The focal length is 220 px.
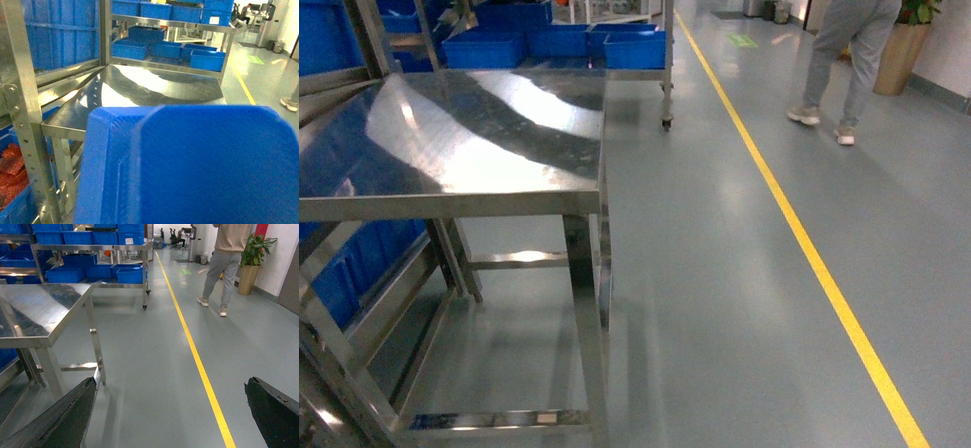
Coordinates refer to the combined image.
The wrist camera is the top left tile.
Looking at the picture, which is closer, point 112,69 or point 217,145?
point 217,145

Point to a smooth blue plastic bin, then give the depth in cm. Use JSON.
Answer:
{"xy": [199, 180], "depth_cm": 5.8}

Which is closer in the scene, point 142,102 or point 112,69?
point 142,102

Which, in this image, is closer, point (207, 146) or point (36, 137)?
point (207, 146)

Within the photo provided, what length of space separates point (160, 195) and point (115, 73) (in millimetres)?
1011

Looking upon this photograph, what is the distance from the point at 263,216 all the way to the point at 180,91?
0.862m

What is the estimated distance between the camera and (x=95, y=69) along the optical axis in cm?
103.5

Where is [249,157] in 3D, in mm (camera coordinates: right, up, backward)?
(28, -12, -61)

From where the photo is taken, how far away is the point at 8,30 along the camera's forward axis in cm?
46.6

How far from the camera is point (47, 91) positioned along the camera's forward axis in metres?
0.646

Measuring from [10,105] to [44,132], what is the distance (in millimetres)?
114

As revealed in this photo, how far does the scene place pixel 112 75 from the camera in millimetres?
1000

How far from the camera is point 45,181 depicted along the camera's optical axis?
679 millimetres

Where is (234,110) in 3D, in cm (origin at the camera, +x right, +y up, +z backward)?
(2.4, 0.0, -6.4)

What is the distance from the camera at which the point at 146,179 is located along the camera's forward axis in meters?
0.054

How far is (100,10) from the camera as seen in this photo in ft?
3.415

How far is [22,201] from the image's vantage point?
2.369 feet

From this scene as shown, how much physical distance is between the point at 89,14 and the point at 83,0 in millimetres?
78
